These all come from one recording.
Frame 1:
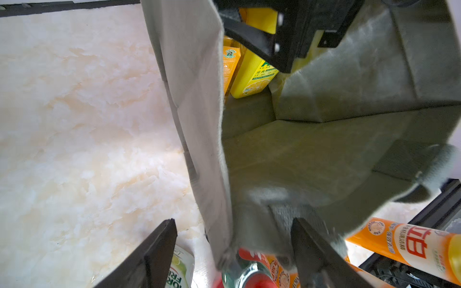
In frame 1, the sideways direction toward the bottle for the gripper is right.
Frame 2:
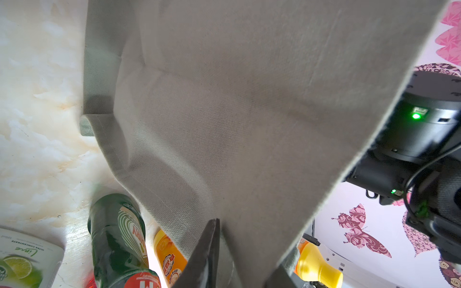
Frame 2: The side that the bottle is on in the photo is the left.
